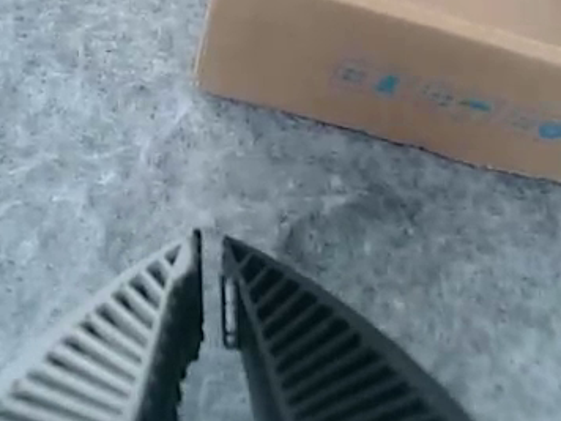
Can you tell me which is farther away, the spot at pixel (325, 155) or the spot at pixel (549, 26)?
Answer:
The spot at pixel (549, 26).
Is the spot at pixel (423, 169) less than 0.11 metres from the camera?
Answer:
No.
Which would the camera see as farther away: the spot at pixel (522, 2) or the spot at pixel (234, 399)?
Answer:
The spot at pixel (522, 2).
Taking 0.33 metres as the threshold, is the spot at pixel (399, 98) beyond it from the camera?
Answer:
No.
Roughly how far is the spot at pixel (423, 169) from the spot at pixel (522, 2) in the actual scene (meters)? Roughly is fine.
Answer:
0.09 metres.
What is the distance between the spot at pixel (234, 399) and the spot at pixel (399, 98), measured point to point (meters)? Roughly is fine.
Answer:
0.10 metres.
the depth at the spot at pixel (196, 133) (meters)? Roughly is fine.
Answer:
0.23 metres.
